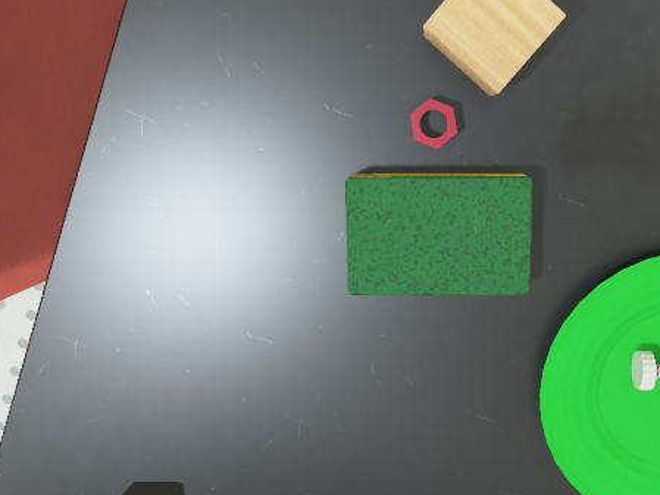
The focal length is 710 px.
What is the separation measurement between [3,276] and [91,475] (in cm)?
65.6

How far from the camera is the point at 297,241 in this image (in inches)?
17.70

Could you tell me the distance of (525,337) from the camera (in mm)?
441

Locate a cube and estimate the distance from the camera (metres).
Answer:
(493,22), 0.360 metres

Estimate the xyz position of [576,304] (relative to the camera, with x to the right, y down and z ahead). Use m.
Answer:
(0.156, 0.036, 0.433)

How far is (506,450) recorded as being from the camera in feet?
1.50

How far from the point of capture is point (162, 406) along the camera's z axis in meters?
0.48

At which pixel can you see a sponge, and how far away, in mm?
[438,234], 409 mm

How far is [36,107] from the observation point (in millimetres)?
985

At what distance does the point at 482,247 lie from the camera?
40.7cm

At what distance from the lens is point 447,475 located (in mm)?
466

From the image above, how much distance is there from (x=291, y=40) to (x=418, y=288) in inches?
6.49

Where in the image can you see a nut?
(444,135)

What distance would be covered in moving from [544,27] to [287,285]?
219mm

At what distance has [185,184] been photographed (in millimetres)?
452

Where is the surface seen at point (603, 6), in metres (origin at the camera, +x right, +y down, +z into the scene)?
(0.160, -0.141, 0.398)
